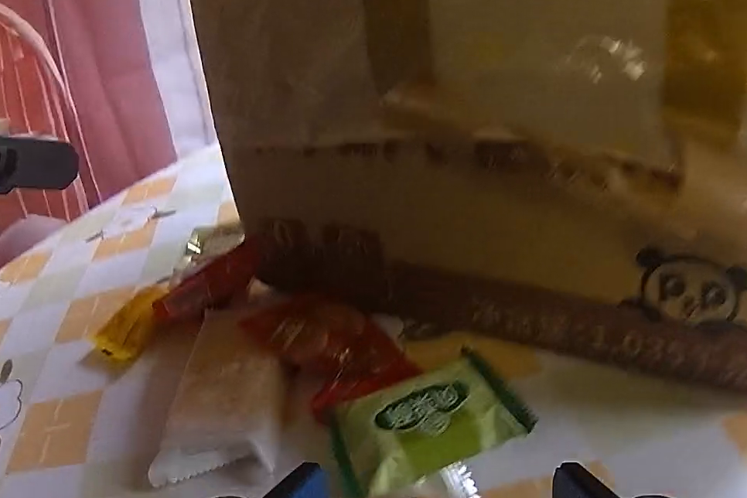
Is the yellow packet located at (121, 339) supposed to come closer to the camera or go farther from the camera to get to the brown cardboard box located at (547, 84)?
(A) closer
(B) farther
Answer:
A
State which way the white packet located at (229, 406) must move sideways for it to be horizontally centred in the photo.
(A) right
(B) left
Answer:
A
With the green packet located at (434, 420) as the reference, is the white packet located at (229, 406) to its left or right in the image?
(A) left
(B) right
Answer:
A
